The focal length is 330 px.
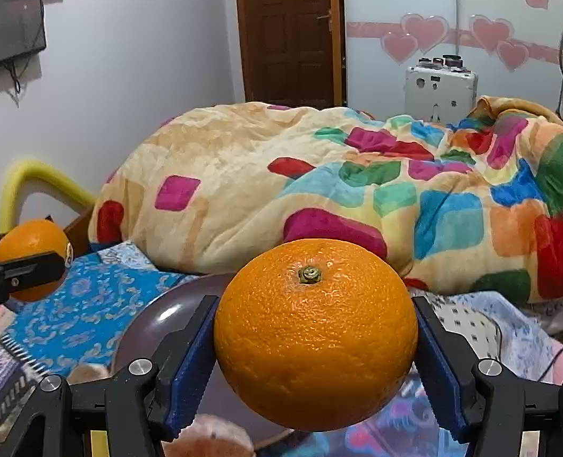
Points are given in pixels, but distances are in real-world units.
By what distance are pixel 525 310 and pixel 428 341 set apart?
472 mm

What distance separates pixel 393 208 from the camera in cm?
50.8

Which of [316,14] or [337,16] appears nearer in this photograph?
[337,16]

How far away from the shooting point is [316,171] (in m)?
0.571

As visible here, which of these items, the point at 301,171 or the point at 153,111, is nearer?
the point at 301,171

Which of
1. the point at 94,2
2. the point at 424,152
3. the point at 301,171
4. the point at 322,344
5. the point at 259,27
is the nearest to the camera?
the point at 322,344

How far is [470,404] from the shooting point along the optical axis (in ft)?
0.189

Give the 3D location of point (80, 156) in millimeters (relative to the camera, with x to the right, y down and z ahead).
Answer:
(-948, -326, 1307)

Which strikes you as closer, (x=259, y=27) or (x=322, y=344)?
(x=322, y=344)

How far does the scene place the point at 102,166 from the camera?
145.2 cm

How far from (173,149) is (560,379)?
2.838 feet

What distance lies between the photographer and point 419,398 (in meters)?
0.205

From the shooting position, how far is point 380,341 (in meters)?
0.080

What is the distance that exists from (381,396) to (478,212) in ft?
1.610

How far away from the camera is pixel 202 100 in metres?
2.276

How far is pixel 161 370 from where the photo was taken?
2.90 inches

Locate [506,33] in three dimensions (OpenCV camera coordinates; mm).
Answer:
(1275, -1141, 1321)

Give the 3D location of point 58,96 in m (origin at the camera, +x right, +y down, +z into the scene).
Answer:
(-0.990, -0.561, 1.111)

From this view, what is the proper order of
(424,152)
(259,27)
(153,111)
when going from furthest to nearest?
(259,27), (153,111), (424,152)

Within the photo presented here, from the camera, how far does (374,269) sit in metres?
0.097

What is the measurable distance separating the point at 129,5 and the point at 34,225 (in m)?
1.826

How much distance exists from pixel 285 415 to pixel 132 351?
0.758 ft

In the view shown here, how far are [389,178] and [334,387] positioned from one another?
22.36 inches
